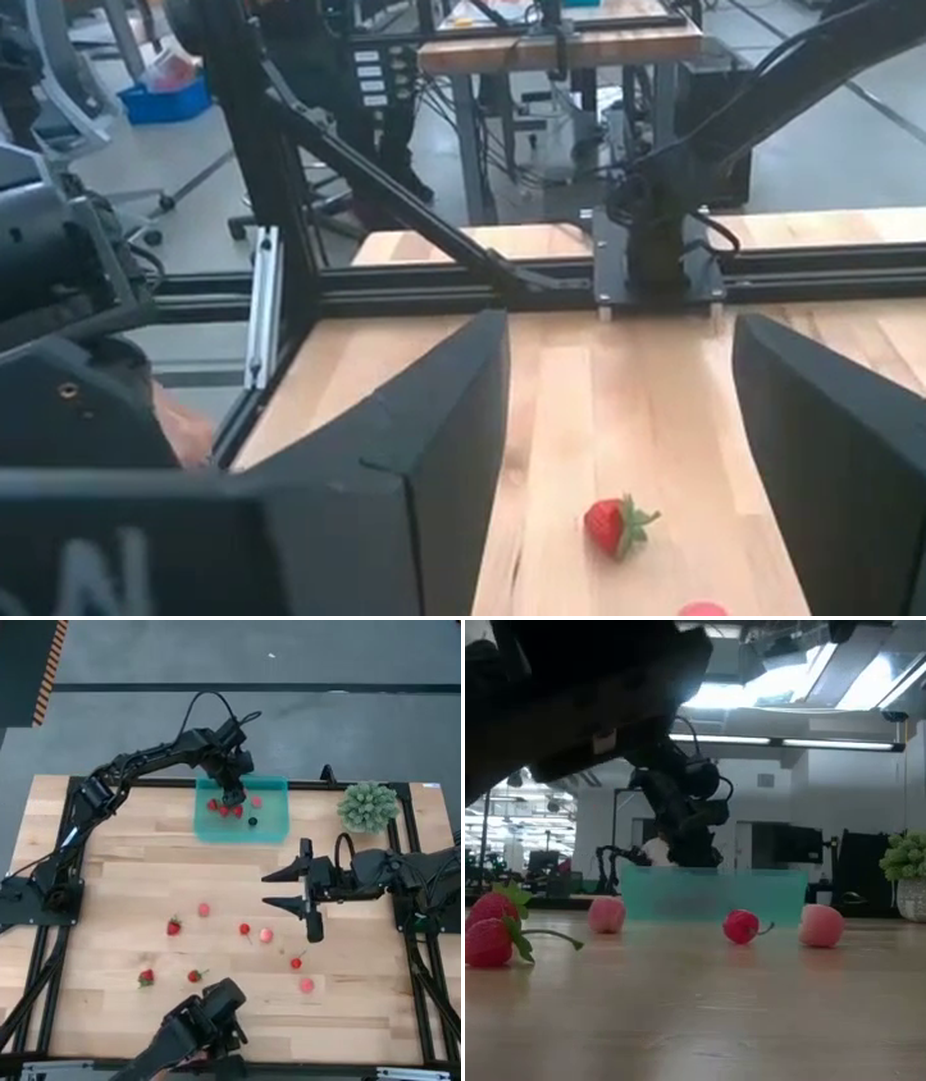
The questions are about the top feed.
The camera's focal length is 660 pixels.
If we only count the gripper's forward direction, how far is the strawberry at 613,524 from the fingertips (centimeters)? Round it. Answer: The strawberry at 613,524 is 23 cm ahead.
